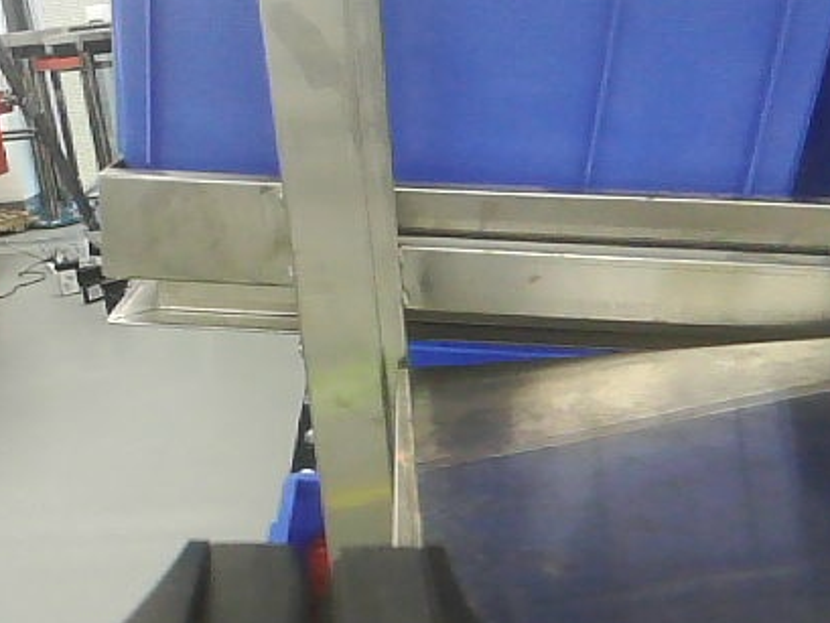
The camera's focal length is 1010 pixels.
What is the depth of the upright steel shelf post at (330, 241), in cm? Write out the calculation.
True size ≈ 6.1 cm
Endpoints: (293, 246), (396, 233)
Apparent size = √((396 − 293)² + (246 − 233)²) = 104 px
Depth = focal length × true size ÷ apparent size = 1010 × 6.1 ÷ 104 = 59.2 cm
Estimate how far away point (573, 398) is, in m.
0.54
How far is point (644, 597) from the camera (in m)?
0.36
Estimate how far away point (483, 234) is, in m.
0.63
